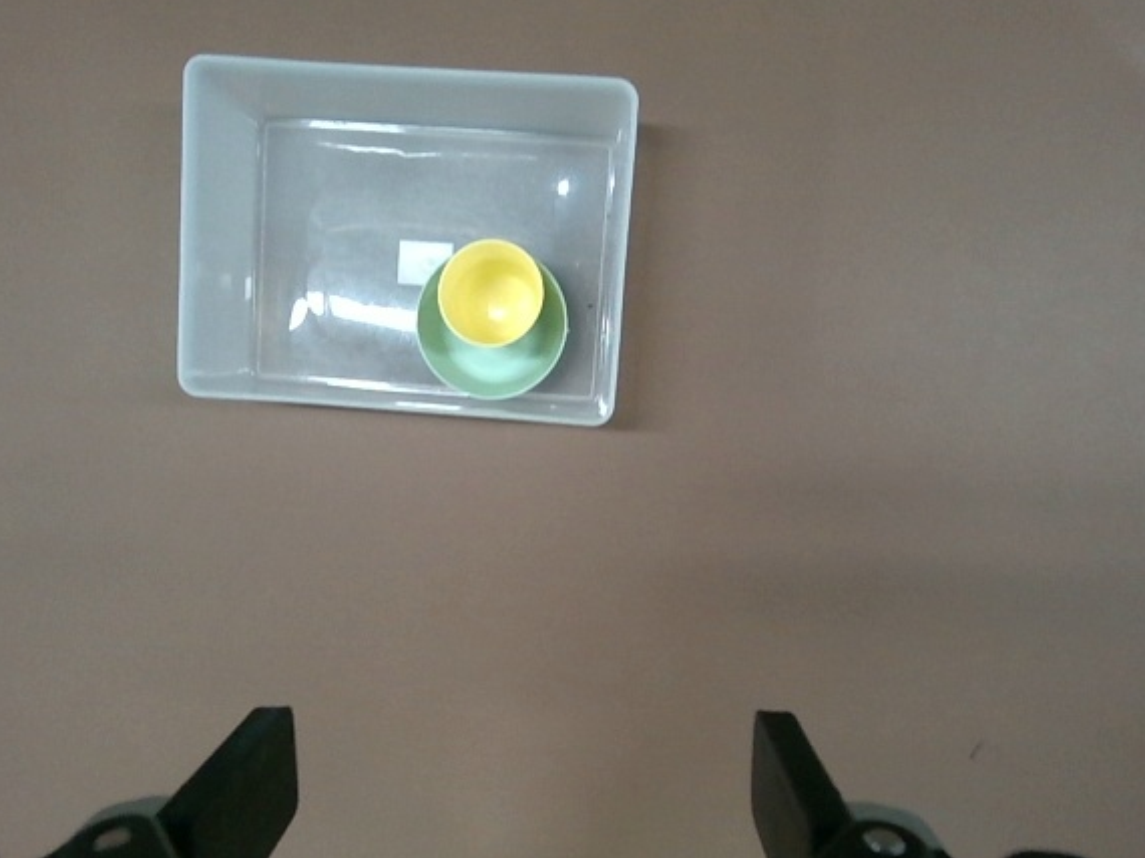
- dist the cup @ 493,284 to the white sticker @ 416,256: 9.7 centimetres
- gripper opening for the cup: 7.8 centimetres
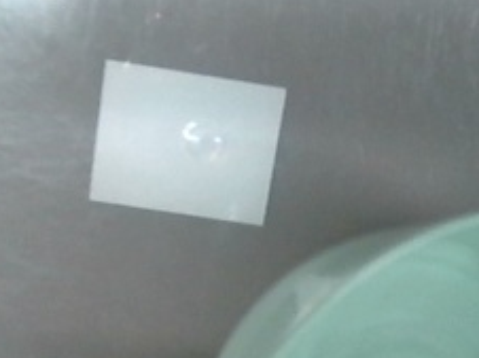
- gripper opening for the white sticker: 4.5 centimetres
